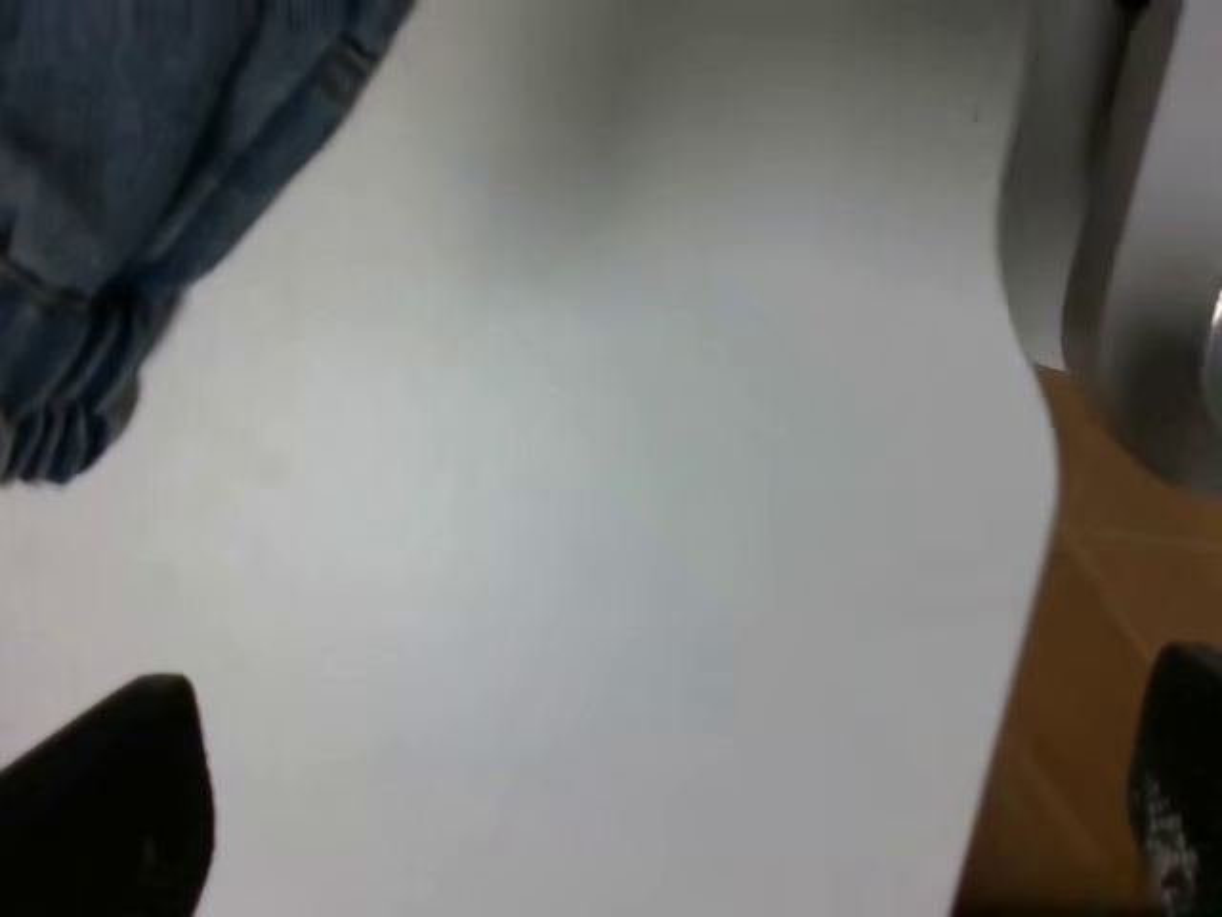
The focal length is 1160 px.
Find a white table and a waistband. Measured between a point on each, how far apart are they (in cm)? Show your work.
White table: at (575, 480), depth ~ 23.3 cm
Waistband: at (63, 398), depth ~ 21.9 cm
Offset across the image ~ 9.6 cm
Depth offset = 23.3 - 21.9 = 1.4 cm
Total distance = sqrt(offset across the image**2 + depth offset**2) = sqrt(9.6**2 + 1.4**2) = 9.7 cm
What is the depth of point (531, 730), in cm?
25.3
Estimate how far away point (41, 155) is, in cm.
20.2
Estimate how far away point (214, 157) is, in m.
0.208
